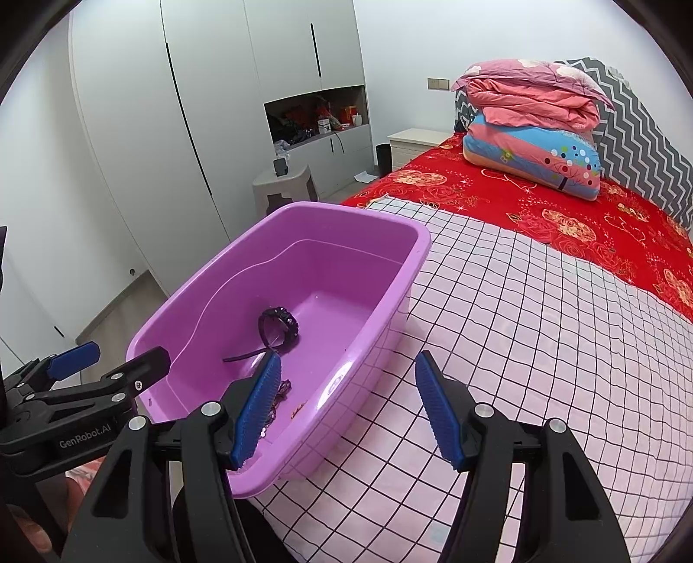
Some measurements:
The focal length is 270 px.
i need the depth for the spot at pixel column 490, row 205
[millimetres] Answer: 726 mm.
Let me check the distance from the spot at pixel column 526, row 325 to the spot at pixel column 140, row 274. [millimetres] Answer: 2251 mm.
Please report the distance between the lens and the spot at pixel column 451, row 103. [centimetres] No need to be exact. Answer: 147 cm.
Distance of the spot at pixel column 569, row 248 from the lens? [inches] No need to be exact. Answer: 21 in.
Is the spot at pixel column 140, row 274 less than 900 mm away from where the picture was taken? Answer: No.
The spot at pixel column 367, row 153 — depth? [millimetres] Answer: 2171 mm.
